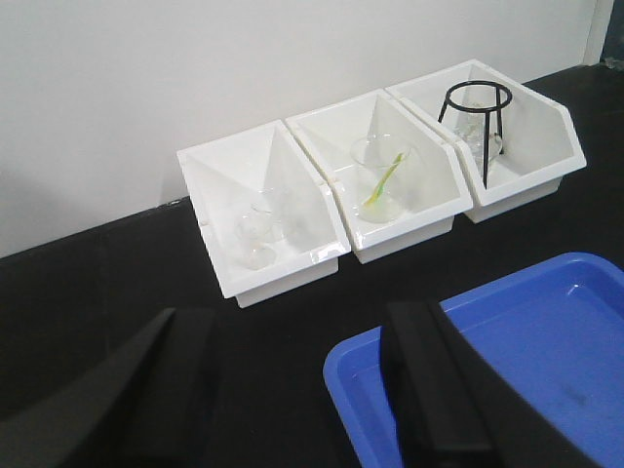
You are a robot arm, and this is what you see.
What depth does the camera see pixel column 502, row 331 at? about 50.3 centimetres
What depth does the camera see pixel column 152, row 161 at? about 71.6 centimetres
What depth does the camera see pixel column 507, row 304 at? about 51.5 centimetres
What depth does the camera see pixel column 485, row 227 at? about 61.8 centimetres
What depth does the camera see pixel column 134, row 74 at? about 63.5 centimetres
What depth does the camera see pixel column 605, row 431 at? about 41.8 centimetres
